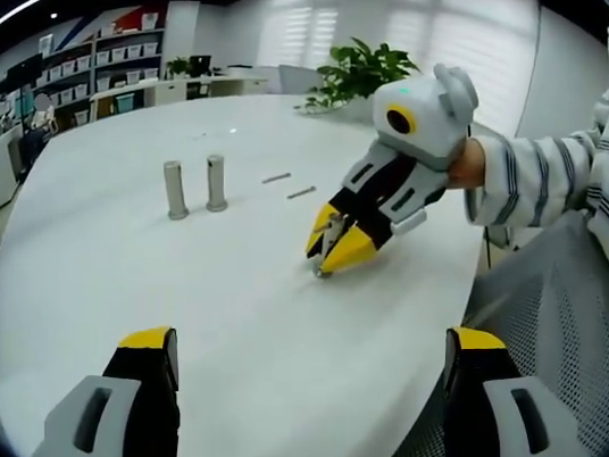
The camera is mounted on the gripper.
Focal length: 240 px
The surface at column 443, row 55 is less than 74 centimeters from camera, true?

No.

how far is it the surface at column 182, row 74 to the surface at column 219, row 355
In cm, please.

Between the surface at column 182, row 74 and the surface at column 219, row 355, the distance is 348.5 centimeters.

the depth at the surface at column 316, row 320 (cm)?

Looking through the camera, the surface at column 316, row 320 is about 18.3 centimeters away.

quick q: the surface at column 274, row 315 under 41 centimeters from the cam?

Yes.

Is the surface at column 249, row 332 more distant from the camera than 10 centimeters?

Yes.

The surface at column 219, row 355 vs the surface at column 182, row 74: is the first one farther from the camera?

No.

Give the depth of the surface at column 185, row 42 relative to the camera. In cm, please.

Looking through the camera, the surface at column 185, row 42 is about 328.1 centimeters away.

